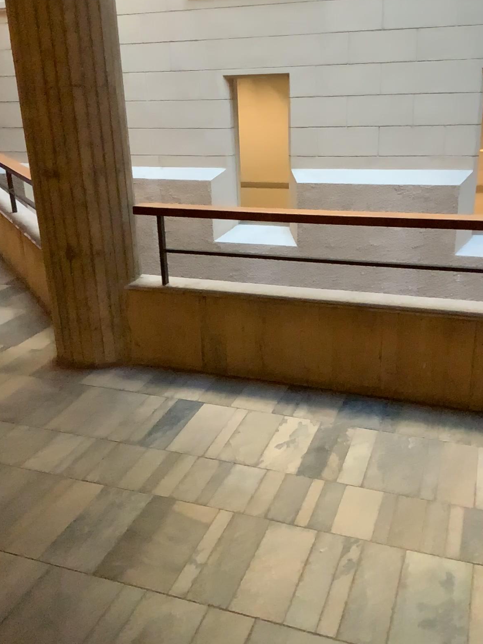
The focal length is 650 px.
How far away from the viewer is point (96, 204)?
3473mm

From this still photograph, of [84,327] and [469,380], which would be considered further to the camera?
[84,327]

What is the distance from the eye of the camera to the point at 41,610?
209 cm

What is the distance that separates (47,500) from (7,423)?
0.72 meters

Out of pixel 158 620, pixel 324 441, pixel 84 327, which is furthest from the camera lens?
pixel 84 327

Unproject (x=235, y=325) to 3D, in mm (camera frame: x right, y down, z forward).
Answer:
(-33, 15, 3526)

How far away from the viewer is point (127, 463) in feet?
9.35

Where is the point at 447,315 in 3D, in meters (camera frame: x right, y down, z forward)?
(0.98, -0.03, 3.09)

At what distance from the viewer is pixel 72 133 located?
328cm

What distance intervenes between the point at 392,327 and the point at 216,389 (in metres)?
0.97

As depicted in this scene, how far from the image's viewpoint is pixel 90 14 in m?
3.17

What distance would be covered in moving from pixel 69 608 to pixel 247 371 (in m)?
1.69

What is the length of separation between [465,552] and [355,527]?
1.26 ft

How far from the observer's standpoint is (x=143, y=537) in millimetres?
2398

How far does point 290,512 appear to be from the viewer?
2.50m

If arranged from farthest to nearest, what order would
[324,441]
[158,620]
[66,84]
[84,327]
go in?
[84,327]
[66,84]
[324,441]
[158,620]

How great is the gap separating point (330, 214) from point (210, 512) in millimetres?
1498

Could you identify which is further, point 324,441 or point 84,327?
point 84,327

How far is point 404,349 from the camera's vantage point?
3.23 m

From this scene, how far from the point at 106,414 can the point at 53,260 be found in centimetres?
89

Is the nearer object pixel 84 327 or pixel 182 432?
pixel 182 432

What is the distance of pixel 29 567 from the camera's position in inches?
89.3

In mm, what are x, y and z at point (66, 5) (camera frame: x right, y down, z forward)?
(-835, -1509, 3068)
